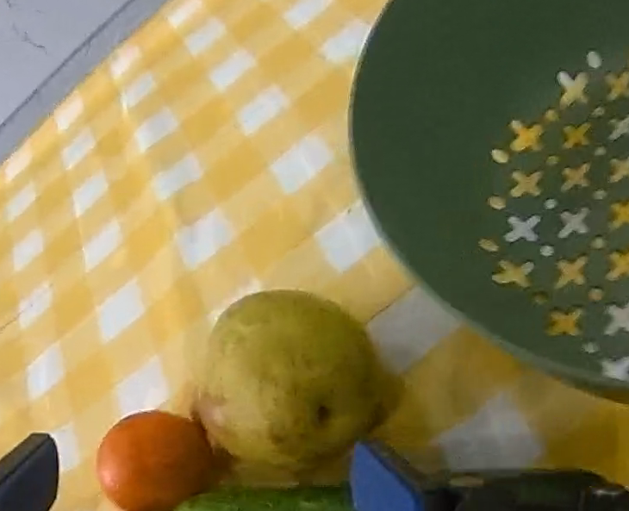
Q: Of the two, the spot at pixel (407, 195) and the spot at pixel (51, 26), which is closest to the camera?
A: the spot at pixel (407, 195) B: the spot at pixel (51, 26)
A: A
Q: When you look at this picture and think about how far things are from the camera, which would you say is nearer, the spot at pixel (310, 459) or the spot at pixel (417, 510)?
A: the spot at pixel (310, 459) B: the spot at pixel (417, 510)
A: B
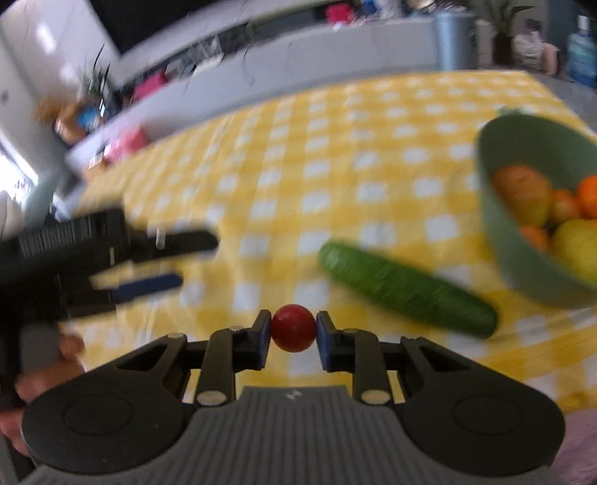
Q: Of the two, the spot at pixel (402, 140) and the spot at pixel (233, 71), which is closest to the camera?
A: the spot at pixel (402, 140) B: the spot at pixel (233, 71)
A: A
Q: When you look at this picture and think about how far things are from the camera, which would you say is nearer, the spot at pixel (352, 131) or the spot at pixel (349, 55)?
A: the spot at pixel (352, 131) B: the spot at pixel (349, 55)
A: A
